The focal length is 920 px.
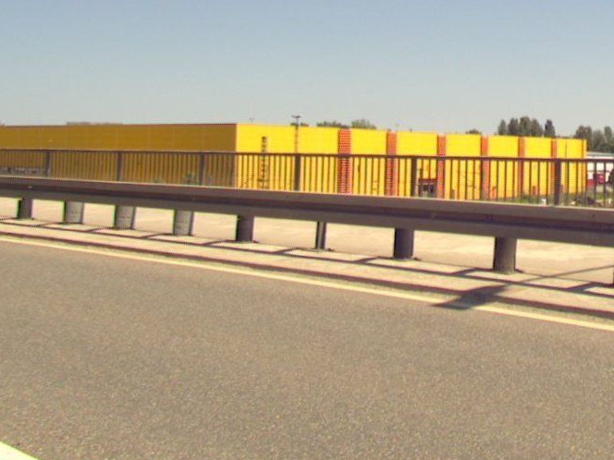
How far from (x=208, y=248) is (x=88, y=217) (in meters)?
5.19

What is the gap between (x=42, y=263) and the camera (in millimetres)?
10981

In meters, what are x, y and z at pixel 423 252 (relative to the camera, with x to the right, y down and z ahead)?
(1.25, 0.24, 9.85)

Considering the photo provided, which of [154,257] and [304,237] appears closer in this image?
[154,257]

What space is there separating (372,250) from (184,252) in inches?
84.4

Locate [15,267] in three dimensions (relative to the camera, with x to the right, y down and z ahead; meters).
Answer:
(-2.92, 0.33, 10.56)

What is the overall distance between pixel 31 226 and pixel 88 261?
11.6 feet

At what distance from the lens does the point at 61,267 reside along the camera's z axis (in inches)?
420

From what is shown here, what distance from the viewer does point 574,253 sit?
9313 millimetres

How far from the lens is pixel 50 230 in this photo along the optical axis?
1367cm

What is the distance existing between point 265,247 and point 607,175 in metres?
4.07

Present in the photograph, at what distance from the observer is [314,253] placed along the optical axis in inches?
394

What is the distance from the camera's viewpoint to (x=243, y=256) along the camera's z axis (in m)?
10.2

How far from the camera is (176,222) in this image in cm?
1413

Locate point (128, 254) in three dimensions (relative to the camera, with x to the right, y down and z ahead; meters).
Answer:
(-1.96, 0.23, 11.32)

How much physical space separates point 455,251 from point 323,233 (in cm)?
282

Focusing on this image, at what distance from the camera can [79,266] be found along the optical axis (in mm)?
10648

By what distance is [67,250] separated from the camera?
11.8 metres

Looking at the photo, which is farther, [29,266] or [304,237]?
[304,237]

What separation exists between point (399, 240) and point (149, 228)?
13.0ft
